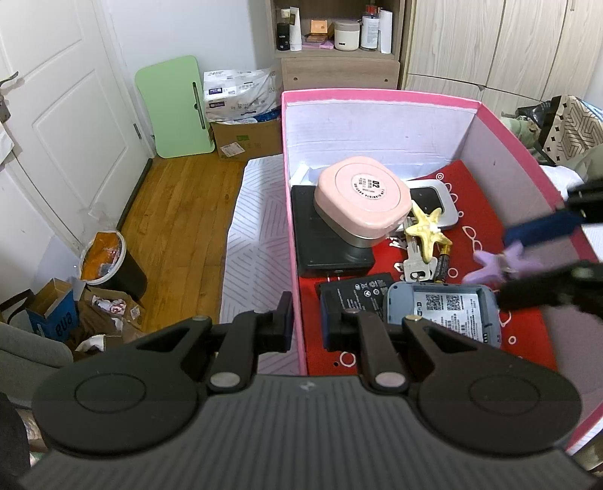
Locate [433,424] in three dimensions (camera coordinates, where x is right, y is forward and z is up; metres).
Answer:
(0.025, 0.044, -0.038)

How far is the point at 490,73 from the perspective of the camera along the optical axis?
0.862 metres

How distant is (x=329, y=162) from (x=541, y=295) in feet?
0.771

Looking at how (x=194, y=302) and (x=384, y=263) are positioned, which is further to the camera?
(x=194, y=302)

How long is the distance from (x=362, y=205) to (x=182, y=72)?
143.2cm

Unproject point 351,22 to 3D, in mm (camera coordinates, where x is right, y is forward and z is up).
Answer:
(167, 864, 828)

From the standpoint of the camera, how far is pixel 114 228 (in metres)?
1.165

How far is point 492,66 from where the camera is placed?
0.838 meters

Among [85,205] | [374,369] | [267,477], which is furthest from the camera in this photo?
[85,205]

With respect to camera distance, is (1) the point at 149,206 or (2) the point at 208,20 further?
(1) the point at 149,206

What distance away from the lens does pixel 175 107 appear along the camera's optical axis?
4.290 feet

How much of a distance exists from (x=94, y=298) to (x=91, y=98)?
2.944 ft

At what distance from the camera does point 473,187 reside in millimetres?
252

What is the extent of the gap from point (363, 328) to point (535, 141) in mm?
1176

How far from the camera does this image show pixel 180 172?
144.4 centimetres

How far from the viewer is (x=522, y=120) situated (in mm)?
935

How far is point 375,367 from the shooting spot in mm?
64

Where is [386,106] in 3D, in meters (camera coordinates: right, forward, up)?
(0.074, 0.241, 0.122)

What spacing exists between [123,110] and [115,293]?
99.7 cm

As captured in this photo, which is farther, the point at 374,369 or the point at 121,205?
the point at 121,205

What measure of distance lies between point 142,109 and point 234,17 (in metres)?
0.738

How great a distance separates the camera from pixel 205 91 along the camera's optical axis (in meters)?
1.068

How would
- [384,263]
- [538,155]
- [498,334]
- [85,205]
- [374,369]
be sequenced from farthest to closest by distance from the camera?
[85,205] → [538,155] → [384,263] → [498,334] → [374,369]
